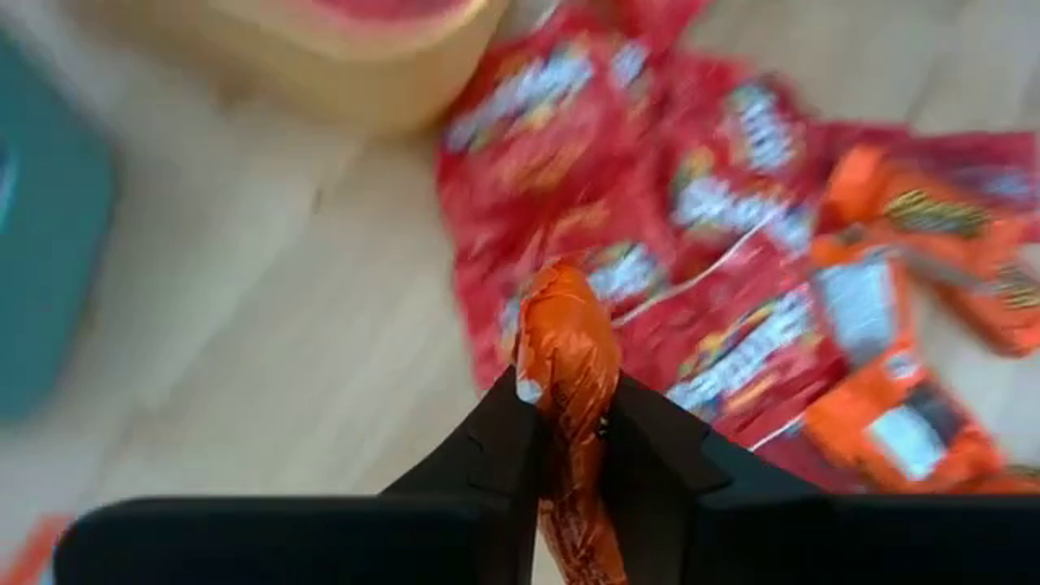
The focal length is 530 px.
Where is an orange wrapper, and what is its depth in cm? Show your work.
Location: (927, 216)
Edge pixels: (907, 246), (940, 179)
Apparent size = sqrt((940 - 907)^2 + (246 - 179)^2) = 75 px
Actual size ≈ 3.0 cm
Depth = focal length * actual size / apparent size = 530 * 3.0 / 75 = 21.2 cm
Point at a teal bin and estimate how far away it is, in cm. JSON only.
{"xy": [56, 160], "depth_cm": 14.7}
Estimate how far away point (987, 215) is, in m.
0.20
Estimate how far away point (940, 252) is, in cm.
20.9
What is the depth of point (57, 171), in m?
0.15
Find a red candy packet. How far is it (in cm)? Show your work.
Location: (727, 343)
Edge pixels: (692, 281), (777, 412)
Apparent size = sqrt((777 - 692)^2 + (412 - 281)^2) = 156 px
Actual size ≈ 5.9 cm
Depth = focal length * actual size / apparent size = 530 * 5.9 / 156 = 20.0 cm
